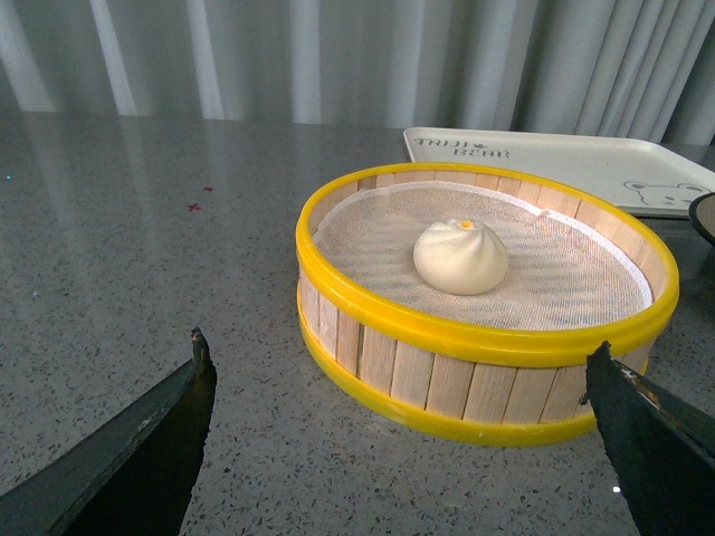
### How far from the cream-white bun near [460, 257] is the tray near [639, 175]? (in inches)
18.0

### Depth of the cream-white bun from the viewer? (in inches)
10.1

### Would you mind estimating how wide the cream-white bun is? (in inches)
2.2

